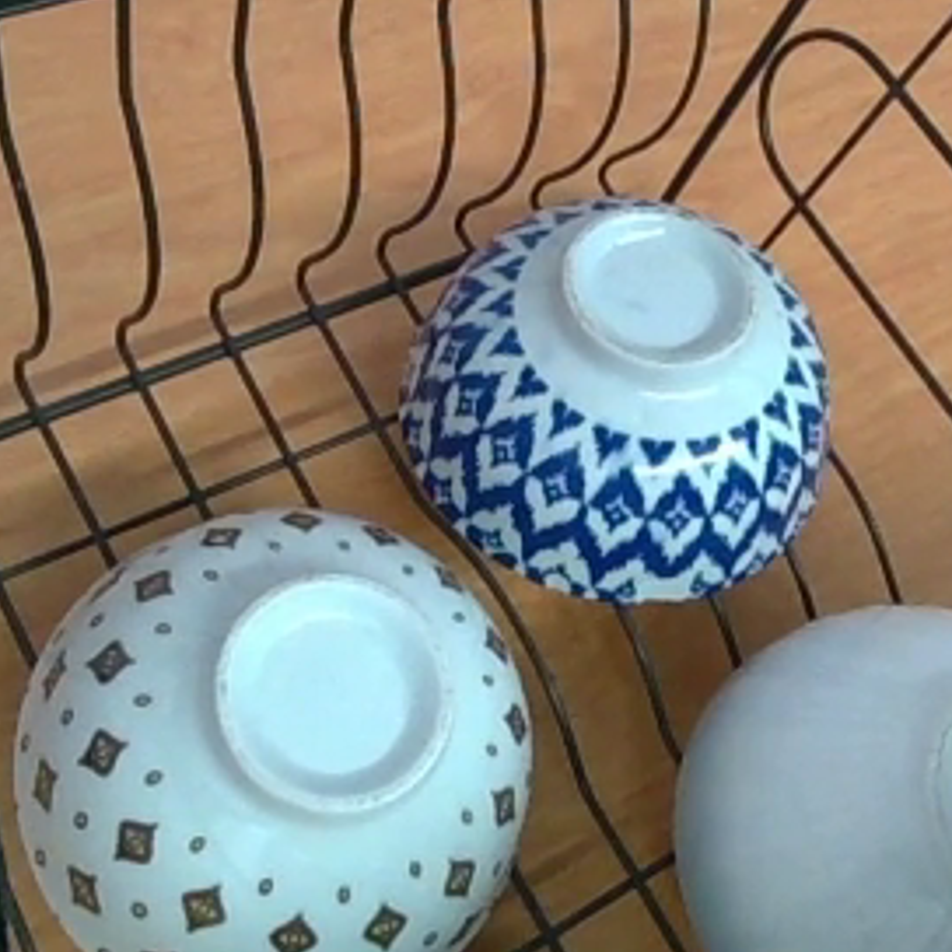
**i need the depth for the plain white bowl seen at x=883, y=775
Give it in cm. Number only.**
29.8

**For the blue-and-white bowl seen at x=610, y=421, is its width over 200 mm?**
No.

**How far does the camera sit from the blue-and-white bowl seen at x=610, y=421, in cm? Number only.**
32.0

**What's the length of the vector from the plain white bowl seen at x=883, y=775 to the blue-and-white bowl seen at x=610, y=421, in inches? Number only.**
3.9

